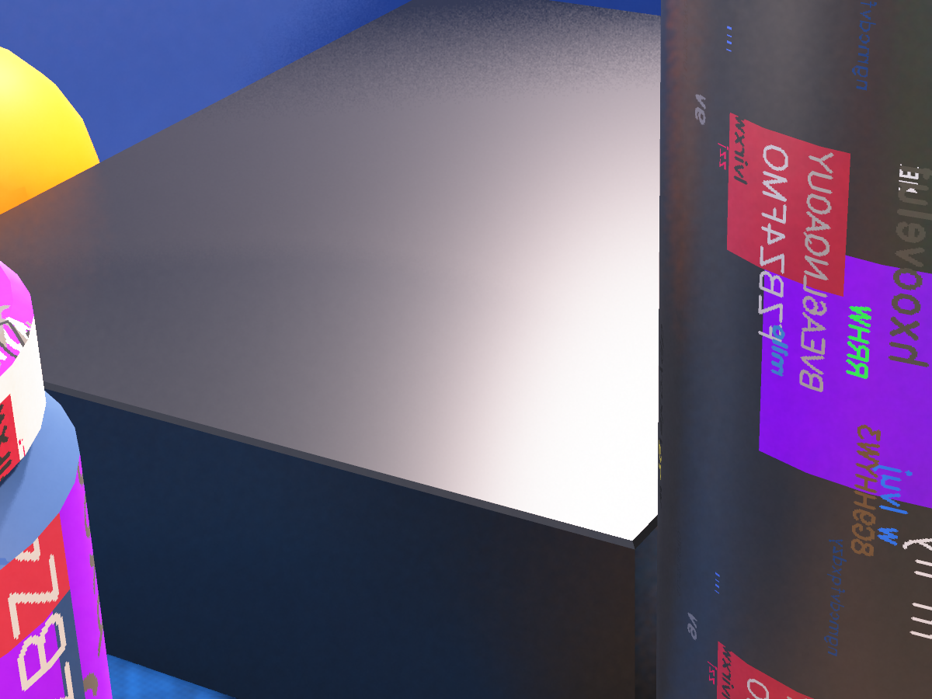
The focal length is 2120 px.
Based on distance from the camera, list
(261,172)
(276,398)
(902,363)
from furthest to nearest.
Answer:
(261,172) → (276,398) → (902,363)

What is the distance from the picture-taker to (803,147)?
0.707 feet

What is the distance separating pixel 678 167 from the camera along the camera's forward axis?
0.783 feet

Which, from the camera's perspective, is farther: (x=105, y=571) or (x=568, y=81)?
(x=568, y=81)

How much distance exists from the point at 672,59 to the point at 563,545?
9.3 cm

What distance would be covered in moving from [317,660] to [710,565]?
11.0 cm

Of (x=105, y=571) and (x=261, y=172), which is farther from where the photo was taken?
(x=261, y=172)

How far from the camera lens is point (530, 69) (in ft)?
1.584

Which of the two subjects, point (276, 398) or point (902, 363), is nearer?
point (902, 363)

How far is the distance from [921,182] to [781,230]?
18 mm

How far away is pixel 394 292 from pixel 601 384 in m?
0.051

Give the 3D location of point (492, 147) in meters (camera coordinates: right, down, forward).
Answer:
(0.005, -0.042, 0.439)

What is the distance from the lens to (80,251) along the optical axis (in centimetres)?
39.9

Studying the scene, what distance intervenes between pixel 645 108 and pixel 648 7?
0.755ft

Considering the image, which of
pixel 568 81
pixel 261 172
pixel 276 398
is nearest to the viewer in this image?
pixel 276 398

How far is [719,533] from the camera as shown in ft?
0.809

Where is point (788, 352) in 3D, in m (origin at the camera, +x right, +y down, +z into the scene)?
(0.035, 0.000, 0.227)

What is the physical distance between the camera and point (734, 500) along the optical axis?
0.242 meters

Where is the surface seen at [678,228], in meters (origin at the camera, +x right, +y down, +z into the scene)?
(0.024, -0.014, 0.242)

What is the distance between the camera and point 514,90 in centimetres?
47.1

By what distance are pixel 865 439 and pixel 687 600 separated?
0.044 m

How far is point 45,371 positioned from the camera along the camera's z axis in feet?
1.162

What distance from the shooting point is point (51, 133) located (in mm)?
440
